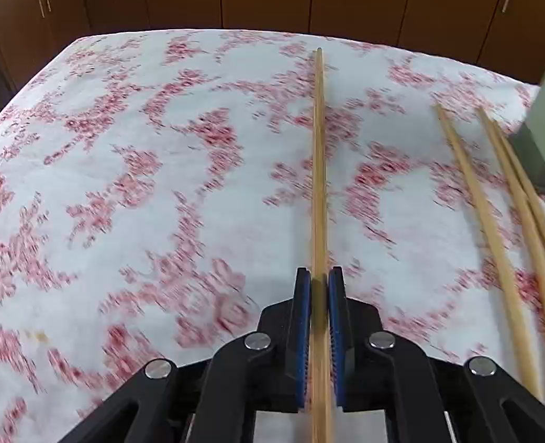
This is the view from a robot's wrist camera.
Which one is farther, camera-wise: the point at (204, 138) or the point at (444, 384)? the point at (204, 138)
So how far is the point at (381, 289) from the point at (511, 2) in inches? 56.3 inches
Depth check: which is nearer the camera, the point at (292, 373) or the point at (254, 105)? the point at (292, 373)
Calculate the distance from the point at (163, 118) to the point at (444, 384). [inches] 8.1 inches
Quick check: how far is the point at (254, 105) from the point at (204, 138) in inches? 1.6 inches
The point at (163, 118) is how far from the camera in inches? 7.8 inches
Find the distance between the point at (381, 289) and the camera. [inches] 5.1 inches
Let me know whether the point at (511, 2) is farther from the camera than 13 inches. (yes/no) yes
